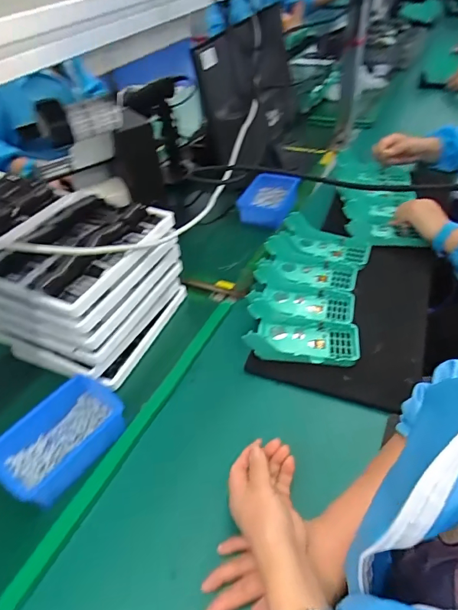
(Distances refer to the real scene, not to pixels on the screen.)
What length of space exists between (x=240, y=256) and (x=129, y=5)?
463 mm

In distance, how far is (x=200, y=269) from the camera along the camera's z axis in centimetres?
76.2

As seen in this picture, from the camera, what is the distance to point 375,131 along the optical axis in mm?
1254

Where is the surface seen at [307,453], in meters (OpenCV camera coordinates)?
(0.112, 0.212, 0.574)

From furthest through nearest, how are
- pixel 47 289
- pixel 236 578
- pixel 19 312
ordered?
pixel 19 312 → pixel 47 289 → pixel 236 578

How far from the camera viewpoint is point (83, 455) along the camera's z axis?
18.92 inches

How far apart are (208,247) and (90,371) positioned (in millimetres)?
343

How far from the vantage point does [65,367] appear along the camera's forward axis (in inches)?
22.84

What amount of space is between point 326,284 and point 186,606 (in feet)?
1.726

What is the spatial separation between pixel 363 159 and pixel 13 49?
3.123ft

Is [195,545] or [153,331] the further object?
[153,331]

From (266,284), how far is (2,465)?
0.474m

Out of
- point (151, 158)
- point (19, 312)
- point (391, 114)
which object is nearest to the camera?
point (19, 312)

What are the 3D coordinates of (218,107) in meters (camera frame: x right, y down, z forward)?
(-0.028, -0.510, 1.039)

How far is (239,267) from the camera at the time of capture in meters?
0.763

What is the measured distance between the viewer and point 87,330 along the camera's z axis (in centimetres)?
50.7

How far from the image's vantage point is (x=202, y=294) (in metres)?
0.741

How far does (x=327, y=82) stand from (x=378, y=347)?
3.163ft

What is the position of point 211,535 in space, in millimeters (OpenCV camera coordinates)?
(-23, 311, 544)

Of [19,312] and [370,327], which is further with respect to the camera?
[370,327]

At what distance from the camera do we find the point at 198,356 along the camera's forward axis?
626 millimetres

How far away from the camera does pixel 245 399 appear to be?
23.67 inches

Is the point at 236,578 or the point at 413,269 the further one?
the point at 413,269
